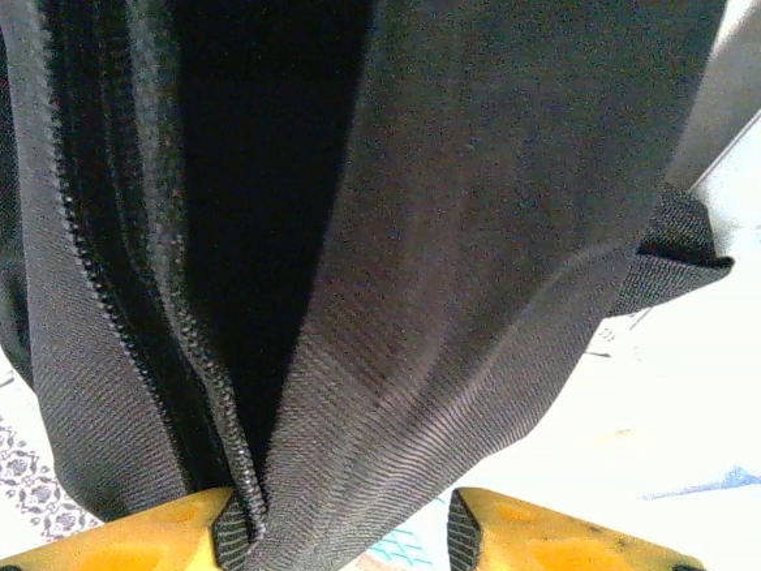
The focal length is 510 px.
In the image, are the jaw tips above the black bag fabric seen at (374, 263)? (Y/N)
N
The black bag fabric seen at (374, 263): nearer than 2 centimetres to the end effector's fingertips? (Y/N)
N
